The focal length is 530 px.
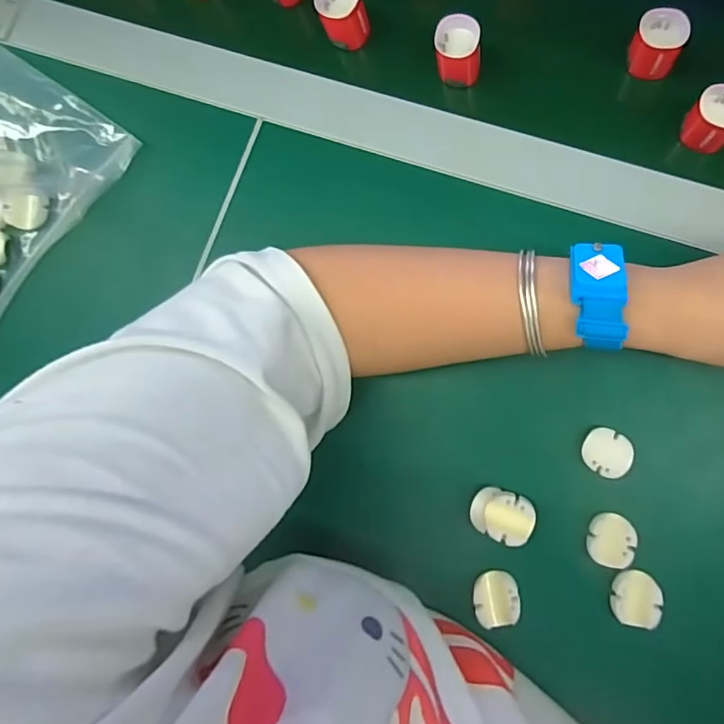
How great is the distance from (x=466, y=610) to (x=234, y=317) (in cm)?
20.4

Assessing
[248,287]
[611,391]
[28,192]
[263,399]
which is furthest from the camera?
[28,192]

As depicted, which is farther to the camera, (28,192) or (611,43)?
(28,192)

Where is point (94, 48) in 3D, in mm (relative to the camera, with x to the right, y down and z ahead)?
(-182, -219, 380)

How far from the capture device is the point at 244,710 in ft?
0.59

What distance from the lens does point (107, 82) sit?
1.214ft

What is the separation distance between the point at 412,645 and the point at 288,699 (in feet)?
0.23

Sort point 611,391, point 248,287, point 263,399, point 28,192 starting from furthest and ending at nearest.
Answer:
point 28,192
point 611,391
point 248,287
point 263,399

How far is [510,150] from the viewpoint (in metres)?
0.32

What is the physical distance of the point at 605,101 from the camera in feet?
1.13

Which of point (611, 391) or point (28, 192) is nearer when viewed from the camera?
point (611, 391)

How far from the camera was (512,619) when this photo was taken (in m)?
0.31

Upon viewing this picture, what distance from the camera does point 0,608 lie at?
0.14 m

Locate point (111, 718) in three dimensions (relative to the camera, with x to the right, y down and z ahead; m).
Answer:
(-0.053, 0.077, 0.145)

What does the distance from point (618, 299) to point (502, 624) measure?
0.19 metres

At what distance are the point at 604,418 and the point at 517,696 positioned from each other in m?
0.14

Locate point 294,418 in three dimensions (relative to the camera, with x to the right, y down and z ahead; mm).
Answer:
(-26, 22, 242)

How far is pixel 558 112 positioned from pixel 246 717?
37.6cm

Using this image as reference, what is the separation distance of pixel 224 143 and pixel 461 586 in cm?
30.9

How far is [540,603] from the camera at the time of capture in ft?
1.01

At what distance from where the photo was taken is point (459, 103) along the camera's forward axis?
0.36 metres

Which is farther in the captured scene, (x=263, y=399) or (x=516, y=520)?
(x=516, y=520)

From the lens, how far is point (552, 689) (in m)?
0.30
